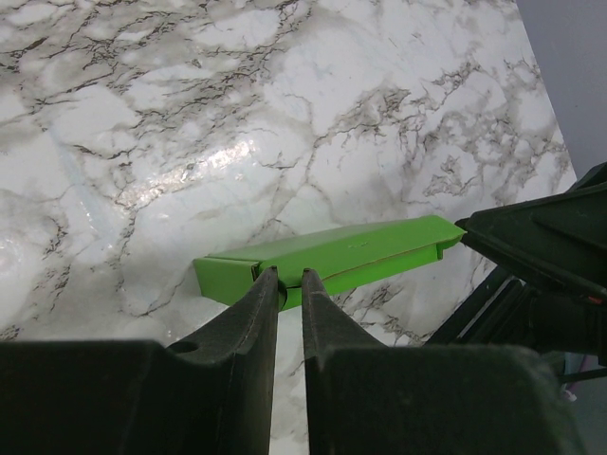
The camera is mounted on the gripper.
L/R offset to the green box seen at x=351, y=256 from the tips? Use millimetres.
29 mm right

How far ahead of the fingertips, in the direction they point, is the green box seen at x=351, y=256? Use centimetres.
2.7 cm

